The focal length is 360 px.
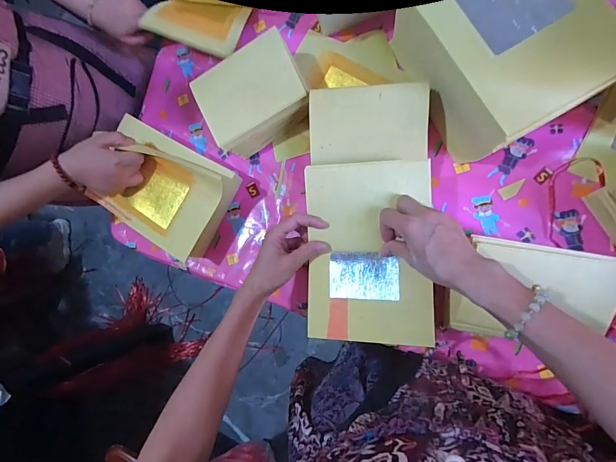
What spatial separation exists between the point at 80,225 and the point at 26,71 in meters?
1.205

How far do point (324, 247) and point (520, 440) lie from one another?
28.4 cm

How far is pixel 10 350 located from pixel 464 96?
69.68 inches

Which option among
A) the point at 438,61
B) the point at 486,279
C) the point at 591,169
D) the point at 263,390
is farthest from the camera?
the point at 263,390

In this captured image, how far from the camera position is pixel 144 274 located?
1.487 meters

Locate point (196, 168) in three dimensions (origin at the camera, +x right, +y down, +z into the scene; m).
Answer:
(-0.176, -0.098, 0.552)

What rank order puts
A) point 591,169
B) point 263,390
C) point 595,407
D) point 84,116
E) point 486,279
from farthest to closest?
point 263,390, point 84,116, point 591,169, point 486,279, point 595,407

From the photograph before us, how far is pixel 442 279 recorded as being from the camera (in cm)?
38.7

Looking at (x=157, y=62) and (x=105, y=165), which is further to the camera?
(x=157, y=62)

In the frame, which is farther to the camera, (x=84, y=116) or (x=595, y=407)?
(x=84, y=116)

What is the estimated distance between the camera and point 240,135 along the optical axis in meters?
0.561

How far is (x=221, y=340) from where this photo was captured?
422mm

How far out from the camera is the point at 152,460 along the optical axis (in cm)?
33.7

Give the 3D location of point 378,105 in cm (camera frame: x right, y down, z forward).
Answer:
(9.7, -17.5, 50.6)

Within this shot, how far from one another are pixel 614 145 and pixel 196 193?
1.998 ft

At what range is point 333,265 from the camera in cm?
49.8

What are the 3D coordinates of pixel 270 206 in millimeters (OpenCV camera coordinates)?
(-67, -42, 620)

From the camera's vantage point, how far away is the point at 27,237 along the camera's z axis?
4.594ft

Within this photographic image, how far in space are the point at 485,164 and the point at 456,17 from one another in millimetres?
214

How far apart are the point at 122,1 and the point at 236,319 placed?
58.0 cm

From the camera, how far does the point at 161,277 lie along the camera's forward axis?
1482 mm

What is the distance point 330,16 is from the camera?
1.979 ft

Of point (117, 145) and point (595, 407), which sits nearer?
point (595, 407)
